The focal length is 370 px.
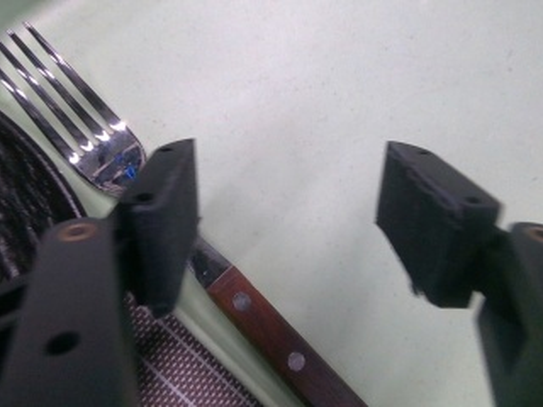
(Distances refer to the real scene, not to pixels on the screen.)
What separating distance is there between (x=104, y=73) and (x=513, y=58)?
0.612 ft

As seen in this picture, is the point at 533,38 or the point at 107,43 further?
the point at 533,38

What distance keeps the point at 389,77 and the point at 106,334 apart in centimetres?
15.4

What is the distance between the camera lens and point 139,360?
125 mm

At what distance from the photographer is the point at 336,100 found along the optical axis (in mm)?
156

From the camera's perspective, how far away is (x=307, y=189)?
0.479 feet

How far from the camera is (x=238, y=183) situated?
141 millimetres

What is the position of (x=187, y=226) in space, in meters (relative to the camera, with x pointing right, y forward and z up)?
(-0.022, 0.098, -0.006)

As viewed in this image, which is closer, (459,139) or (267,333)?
(267,333)

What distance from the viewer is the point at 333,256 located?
0.142 m

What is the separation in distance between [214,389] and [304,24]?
151 millimetres

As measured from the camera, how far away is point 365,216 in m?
0.148

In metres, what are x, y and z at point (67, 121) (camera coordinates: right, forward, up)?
(-0.075, 0.133, 0.030)

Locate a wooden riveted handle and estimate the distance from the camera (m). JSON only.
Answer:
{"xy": [279, 348], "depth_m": 0.124}

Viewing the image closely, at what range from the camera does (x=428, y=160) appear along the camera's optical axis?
0.097 meters

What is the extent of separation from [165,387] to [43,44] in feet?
0.441

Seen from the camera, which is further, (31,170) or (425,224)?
(31,170)

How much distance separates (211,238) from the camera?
13.5 centimetres

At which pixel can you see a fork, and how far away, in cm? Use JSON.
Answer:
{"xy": [94, 146], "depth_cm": 13.3}
